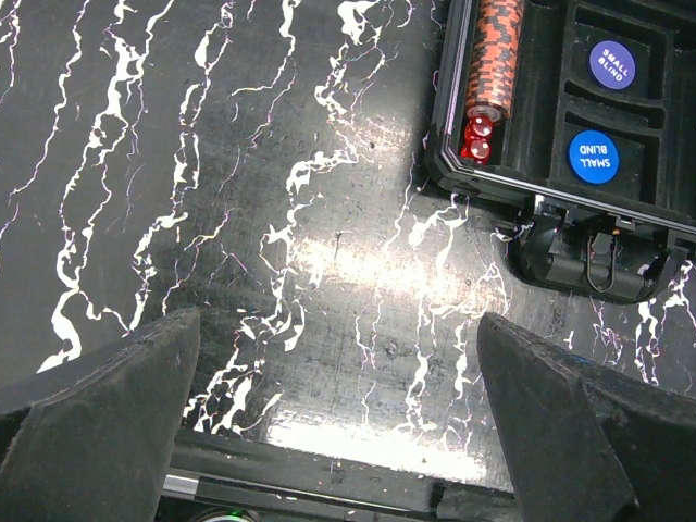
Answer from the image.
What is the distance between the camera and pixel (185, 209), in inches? Around 14.0 in.
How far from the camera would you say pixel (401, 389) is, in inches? That's 14.5 in.
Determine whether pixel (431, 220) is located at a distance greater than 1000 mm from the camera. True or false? False
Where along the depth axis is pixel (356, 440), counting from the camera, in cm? Depth: 35.7 cm.
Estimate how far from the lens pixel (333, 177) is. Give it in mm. Looks like 380 mm.
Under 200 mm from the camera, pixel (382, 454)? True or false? False
